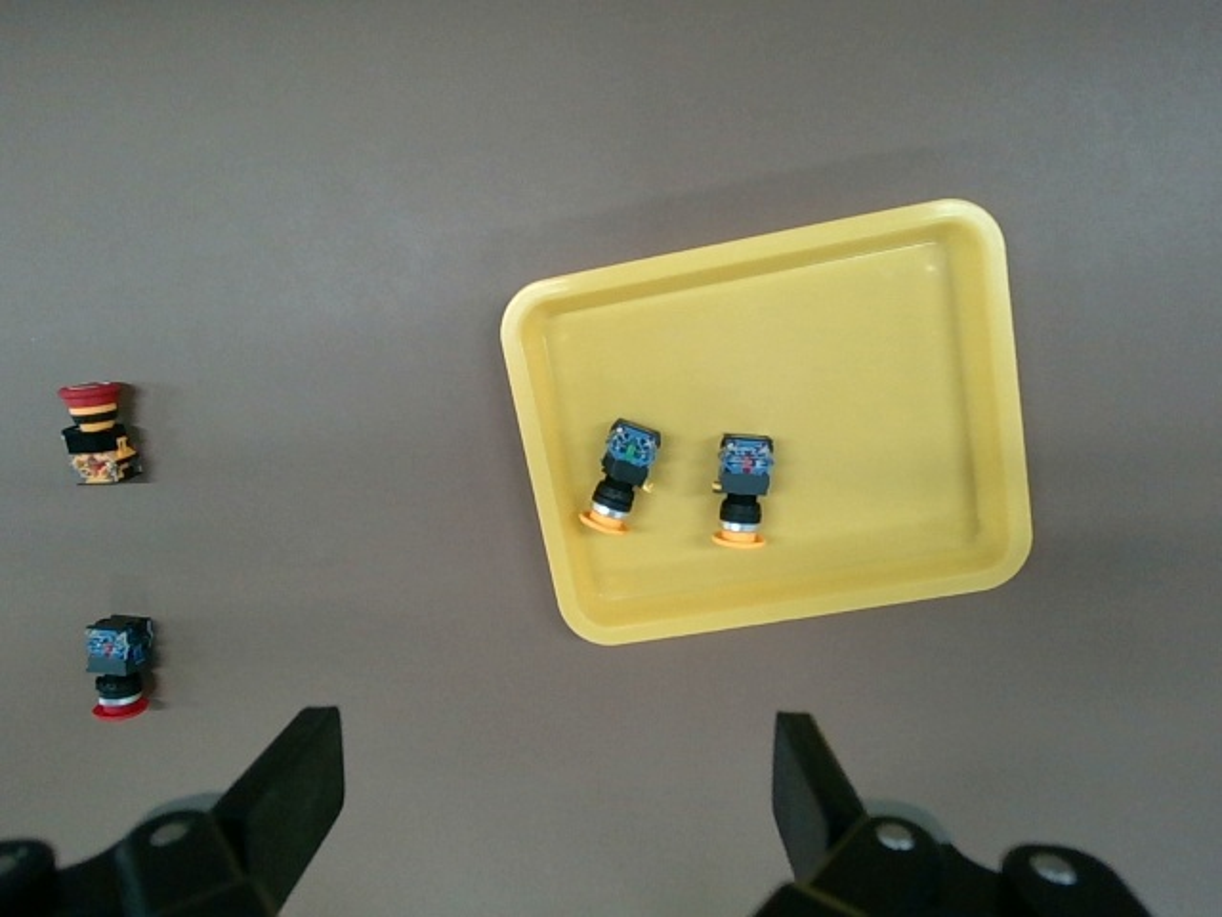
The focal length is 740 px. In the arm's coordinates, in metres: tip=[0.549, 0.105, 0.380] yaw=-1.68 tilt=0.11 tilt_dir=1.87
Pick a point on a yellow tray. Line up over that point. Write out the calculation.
Yellow tray: pixel (850, 342)
Spot straight below the gripper: (647, 465)
Offset right in the picture ≈ 0.140 m
Offset up in the picture ≈ 0.082 m
Picture right, in the arm's axes = (cos(yaw), sin(yaw)) = (cos(-1.68), sin(-1.68)) = (-0.109, -0.994)
Picture up, in the arm's axes = (-sin(yaw), cos(yaw)) = (0.994, -0.109)
Move = offset right × picture right + offset up × picture up = 0.140 × (-0.109, -0.994) + 0.082 × (0.994, -0.109) = (0.066, -0.148) m
Target = tip + move = (0.549, 0.105) + (0.066, -0.148) = (0.615, -0.043) m
Distance to move = √(0.066² + (-0.148)²) = 0.162 m
Lined up before the move (within 0.02 m)? 0.162 ≥ 0.02, so no
